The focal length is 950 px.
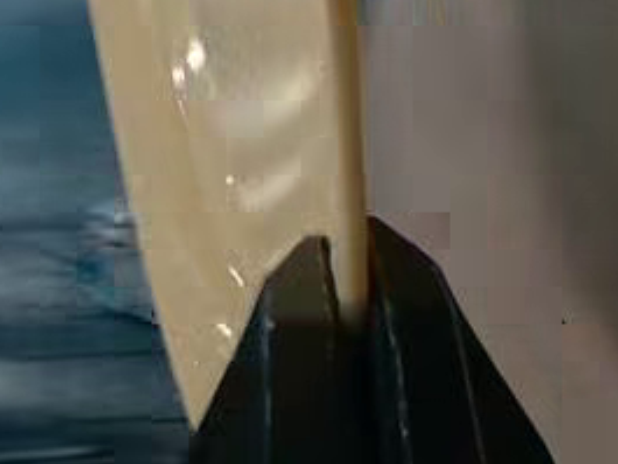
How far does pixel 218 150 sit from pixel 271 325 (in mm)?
101

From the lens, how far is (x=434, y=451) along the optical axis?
0.074 meters

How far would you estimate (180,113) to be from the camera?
0.200 meters

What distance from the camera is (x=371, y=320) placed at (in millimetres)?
87

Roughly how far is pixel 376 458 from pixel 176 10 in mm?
132

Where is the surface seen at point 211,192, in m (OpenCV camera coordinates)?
(-0.019, -0.008, 0.187)

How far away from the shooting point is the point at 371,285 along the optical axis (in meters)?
0.089

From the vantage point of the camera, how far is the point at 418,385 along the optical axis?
79mm

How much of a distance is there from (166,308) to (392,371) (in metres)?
0.135

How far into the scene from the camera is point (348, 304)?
0.293 ft

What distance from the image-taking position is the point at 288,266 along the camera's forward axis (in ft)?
0.299

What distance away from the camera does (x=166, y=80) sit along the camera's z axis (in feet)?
0.671

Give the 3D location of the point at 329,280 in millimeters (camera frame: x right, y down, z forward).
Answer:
(2, 4, 90)

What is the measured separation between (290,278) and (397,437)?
2.0 centimetres

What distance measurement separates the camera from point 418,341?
83 mm

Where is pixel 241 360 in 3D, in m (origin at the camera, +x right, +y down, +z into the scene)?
(-0.006, 0.011, 0.083)
